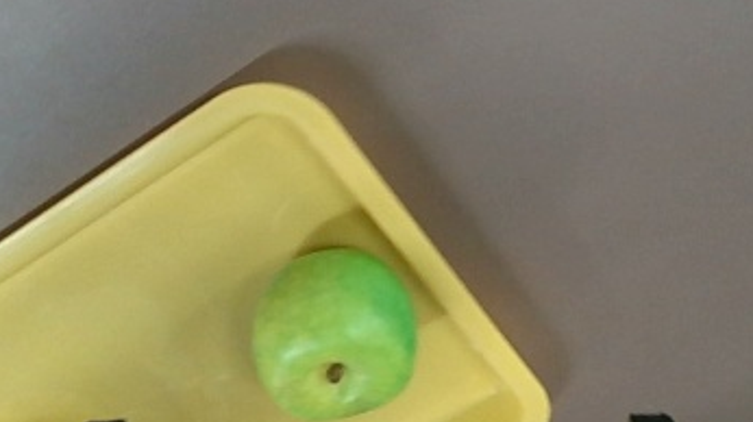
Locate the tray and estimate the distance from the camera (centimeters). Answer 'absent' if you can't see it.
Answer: (464, 318), 43.5 centimeters
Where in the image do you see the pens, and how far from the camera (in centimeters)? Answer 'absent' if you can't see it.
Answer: absent
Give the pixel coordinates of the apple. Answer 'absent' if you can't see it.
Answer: (336, 331)
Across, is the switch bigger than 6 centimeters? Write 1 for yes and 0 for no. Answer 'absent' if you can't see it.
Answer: absent
